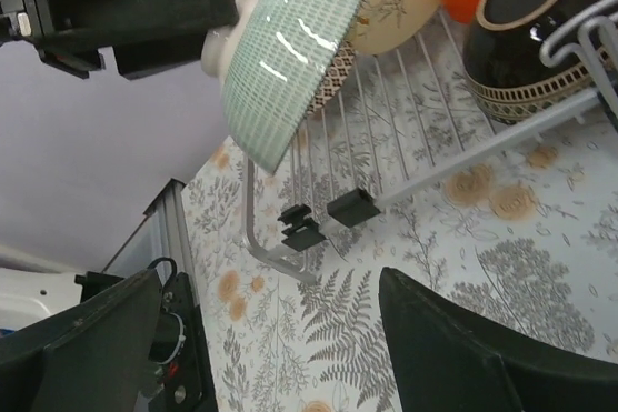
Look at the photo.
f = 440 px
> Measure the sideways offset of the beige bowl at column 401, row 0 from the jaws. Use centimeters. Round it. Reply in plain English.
Laterally, the beige bowl at column 401, row 0 lies away from the gripper tips by 11 cm to the right.
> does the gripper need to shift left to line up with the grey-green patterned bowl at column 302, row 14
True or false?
False.
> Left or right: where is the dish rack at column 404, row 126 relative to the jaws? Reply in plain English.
With the gripper as reference, the dish rack at column 404, row 126 sits to the right.
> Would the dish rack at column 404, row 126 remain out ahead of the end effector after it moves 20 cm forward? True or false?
True.
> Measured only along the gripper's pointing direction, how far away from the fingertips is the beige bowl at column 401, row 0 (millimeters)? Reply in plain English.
The forward distance from the fingertips along the tool axis to the beige bowl at column 401, row 0 is 318 mm.
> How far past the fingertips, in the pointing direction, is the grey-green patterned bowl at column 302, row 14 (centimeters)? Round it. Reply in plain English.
Projected onto the approach axis, the distance from the fingertips to the grey-green patterned bowl at column 302, row 14 comes to 10 cm.
